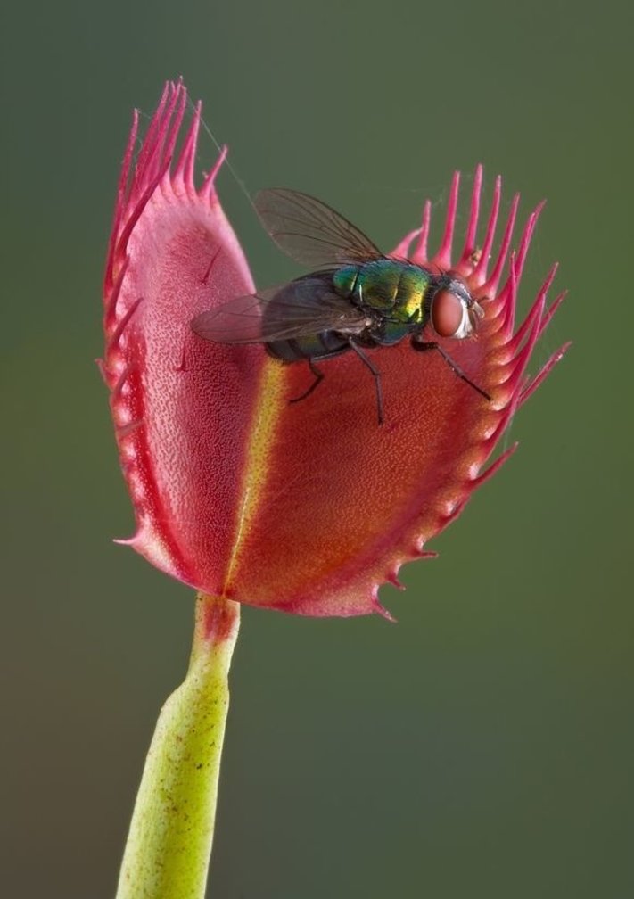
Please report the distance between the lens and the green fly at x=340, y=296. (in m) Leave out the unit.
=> 0.070
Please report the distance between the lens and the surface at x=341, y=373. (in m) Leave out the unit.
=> 0.069
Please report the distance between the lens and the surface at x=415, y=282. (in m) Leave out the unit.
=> 0.070
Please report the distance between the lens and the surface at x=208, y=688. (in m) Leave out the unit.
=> 0.064
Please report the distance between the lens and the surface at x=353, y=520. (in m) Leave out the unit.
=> 0.065
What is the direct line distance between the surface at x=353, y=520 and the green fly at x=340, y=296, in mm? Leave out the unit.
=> 10
